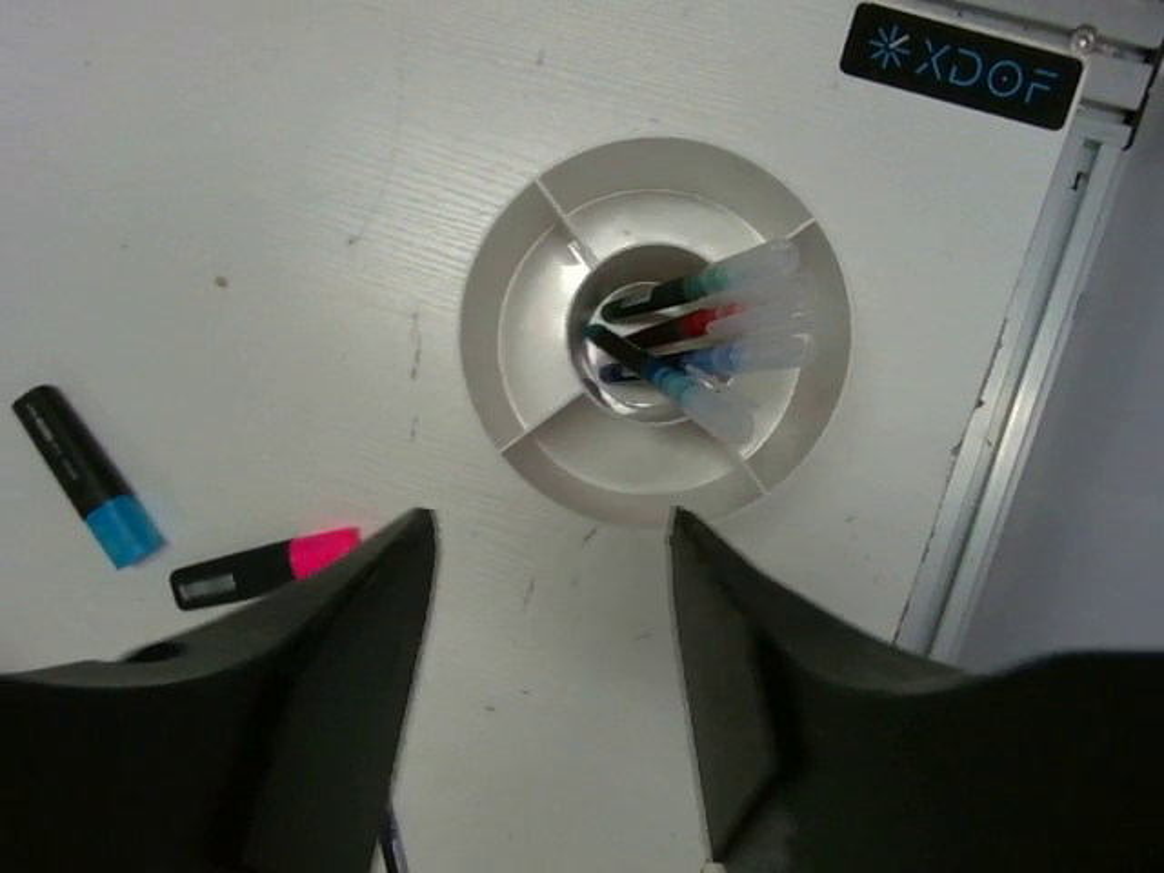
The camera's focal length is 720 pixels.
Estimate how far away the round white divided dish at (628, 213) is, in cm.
27.4
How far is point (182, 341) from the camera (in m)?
0.38
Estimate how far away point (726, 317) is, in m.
0.23
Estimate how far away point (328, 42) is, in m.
0.35
